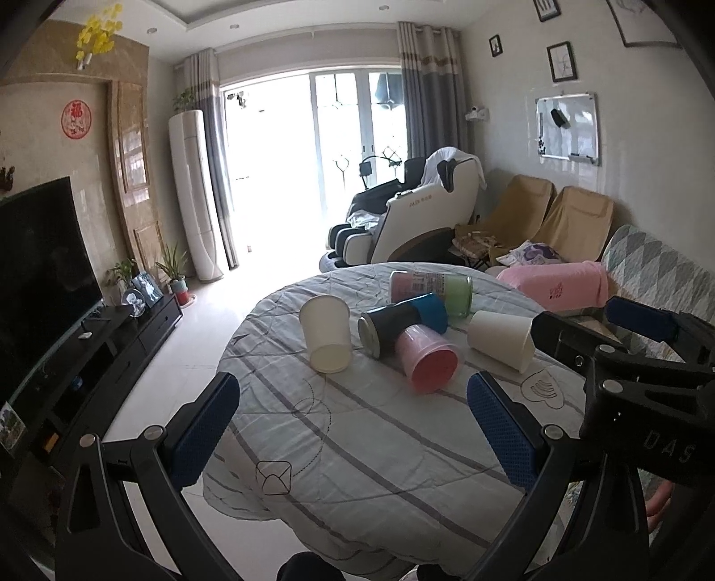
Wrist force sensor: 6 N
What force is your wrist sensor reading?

My wrist force sensor reads 6 N.

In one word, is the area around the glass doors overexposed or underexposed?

Overexposed

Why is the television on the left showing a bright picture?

It isn't showing a bright picture; its screen is dark.

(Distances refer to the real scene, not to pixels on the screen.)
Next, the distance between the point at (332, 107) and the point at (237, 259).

1976 mm.

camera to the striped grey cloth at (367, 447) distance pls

239 mm.

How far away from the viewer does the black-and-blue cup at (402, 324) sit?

344 mm.

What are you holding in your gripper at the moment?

I'm not holding anything; my gripper is open and empty.

